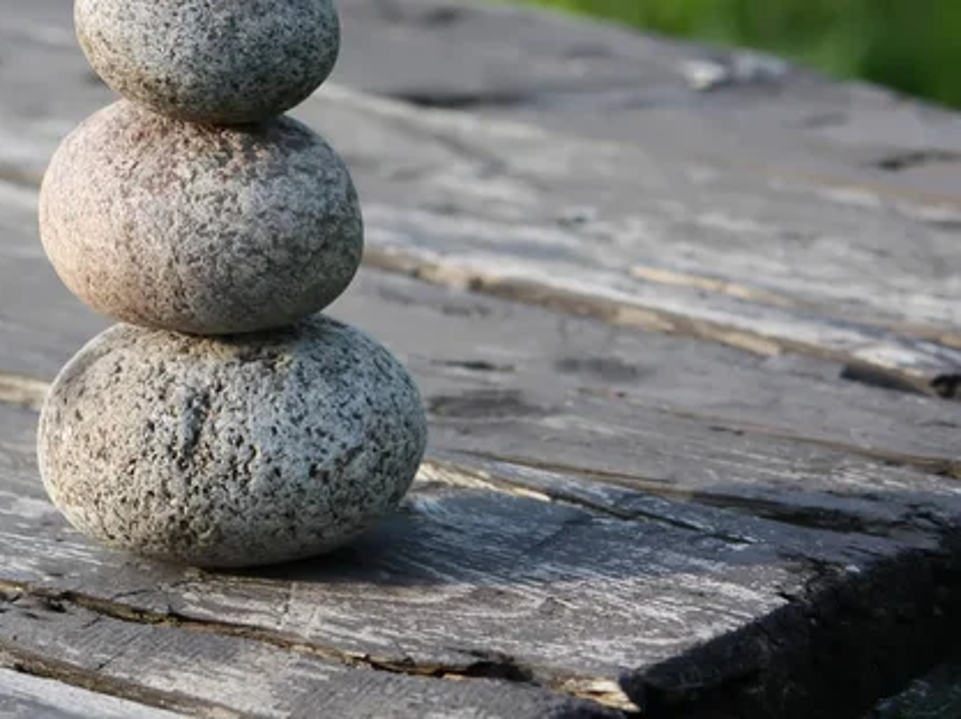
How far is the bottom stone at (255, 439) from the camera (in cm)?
98.3
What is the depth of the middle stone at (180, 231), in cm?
98.6
